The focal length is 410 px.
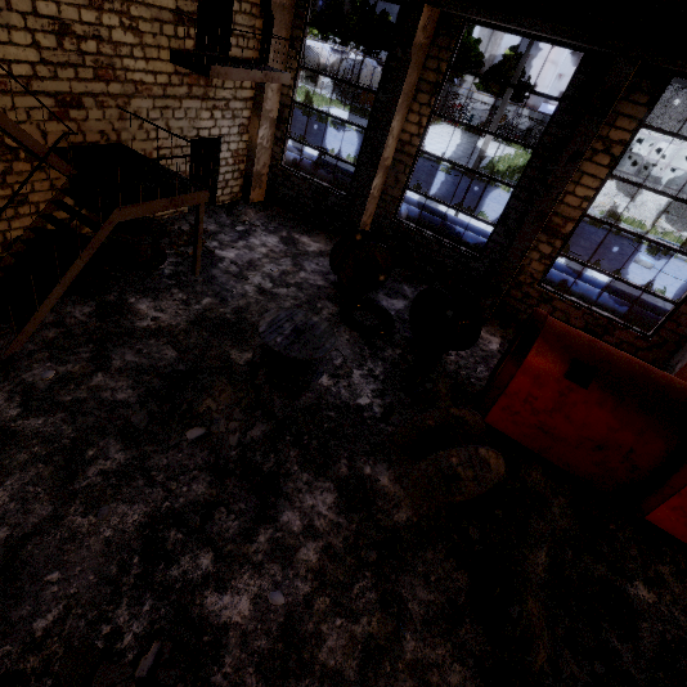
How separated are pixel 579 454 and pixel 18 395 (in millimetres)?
9539

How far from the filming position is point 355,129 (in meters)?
30.7

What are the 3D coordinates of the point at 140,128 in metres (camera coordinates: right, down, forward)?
(-5.04, -5.36, 9.65)

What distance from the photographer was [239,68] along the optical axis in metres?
9.57

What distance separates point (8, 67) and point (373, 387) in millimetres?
9089

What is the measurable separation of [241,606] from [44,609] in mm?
2104

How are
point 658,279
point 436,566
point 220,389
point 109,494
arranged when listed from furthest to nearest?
point 658,279 > point 220,389 > point 436,566 > point 109,494

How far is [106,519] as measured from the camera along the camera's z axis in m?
5.22

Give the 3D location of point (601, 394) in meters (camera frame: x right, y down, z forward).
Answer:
(4.38, 0.84, 7.36)

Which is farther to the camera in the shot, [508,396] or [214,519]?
[508,396]

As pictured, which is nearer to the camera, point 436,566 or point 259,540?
point 259,540

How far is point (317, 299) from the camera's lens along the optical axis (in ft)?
34.7

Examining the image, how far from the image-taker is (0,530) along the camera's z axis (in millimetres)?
4830

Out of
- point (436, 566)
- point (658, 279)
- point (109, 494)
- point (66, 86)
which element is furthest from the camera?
point (658, 279)

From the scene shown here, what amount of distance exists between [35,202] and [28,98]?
2100 mm

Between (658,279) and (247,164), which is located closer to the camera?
(247,164)

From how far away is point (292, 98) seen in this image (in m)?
12.5

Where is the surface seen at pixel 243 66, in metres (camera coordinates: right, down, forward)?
(-2.57, -7.10, 10.00)

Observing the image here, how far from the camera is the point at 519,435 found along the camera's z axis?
828cm

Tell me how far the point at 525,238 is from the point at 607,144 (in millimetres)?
2525

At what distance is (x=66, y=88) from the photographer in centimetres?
784

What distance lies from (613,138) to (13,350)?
41.7 ft

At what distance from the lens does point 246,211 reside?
13015 millimetres
